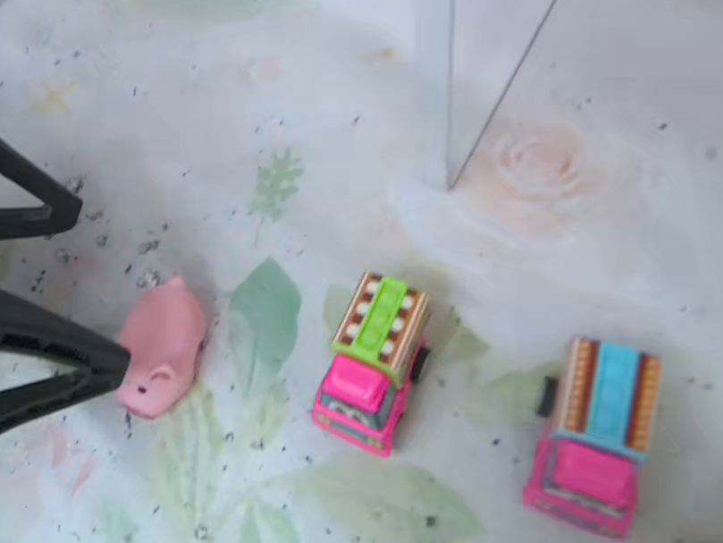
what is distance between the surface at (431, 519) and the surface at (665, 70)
About 199 millimetres
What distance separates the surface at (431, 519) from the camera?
About 209 millimetres
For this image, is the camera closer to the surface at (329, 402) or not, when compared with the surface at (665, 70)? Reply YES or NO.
YES
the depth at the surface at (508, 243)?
About 246 millimetres
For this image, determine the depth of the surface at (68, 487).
About 221 millimetres
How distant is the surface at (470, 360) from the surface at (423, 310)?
About 37 millimetres
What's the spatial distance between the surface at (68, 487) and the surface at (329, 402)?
About 109 millimetres
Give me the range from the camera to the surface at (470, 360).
About 229 millimetres
